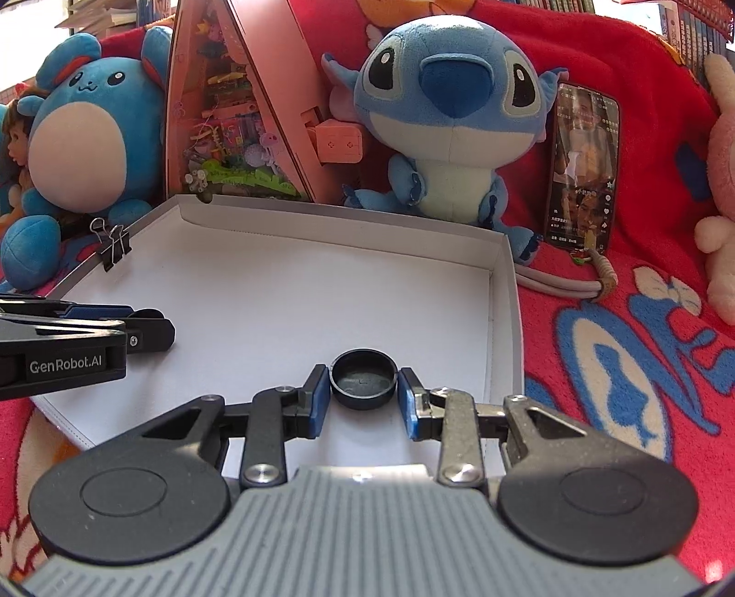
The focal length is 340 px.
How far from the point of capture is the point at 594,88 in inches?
9.15

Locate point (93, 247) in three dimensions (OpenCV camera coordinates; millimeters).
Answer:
(-291, -48, 282)

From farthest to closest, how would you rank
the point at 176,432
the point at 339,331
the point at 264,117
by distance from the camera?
the point at 264,117 > the point at 339,331 > the point at 176,432

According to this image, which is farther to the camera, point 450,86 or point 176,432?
point 450,86

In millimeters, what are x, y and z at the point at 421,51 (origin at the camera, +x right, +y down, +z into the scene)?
(37, -156, 179)

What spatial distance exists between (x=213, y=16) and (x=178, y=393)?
27.1 centimetres

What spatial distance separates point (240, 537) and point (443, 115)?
0.23 m

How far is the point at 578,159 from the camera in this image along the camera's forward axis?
258 mm

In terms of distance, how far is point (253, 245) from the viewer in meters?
0.27

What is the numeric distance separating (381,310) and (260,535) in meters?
0.18

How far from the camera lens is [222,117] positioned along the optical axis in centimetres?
25.5

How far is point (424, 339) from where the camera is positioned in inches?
7.73

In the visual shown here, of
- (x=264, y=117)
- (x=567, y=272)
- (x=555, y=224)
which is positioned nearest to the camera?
(x=264, y=117)

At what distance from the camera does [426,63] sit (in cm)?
17.9

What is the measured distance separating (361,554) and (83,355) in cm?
11.5

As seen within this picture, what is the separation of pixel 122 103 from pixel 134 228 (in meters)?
0.13

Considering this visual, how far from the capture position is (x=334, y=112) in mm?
273

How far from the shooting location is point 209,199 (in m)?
0.29

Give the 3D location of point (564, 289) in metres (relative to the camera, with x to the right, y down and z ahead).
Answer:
(0.148, -0.002, 0.221)

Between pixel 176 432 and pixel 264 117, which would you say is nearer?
pixel 176 432

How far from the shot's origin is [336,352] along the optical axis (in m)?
0.19

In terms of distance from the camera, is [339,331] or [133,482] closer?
[133,482]

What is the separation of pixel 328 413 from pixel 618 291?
24.9 centimetres
